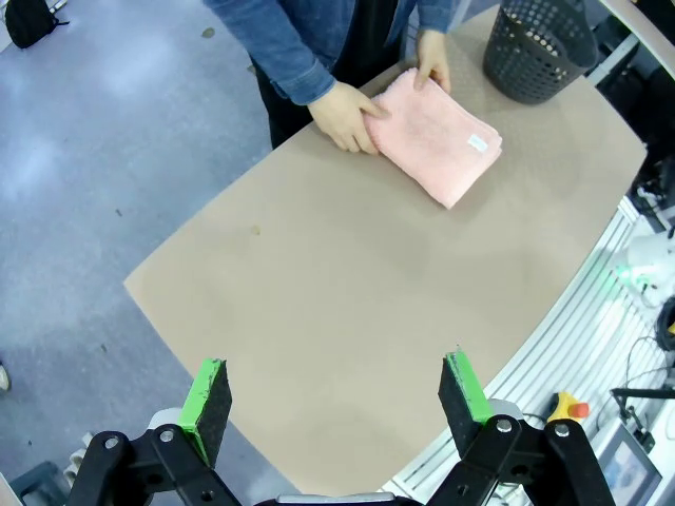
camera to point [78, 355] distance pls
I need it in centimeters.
143.0 centimeters

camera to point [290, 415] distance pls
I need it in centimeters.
62.1 centimeters

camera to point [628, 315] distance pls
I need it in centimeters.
83.5 centimeters

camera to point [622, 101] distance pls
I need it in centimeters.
190.9 centimeters

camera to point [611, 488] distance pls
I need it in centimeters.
67.8 centimeters

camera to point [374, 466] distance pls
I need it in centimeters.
61.0 centimeters

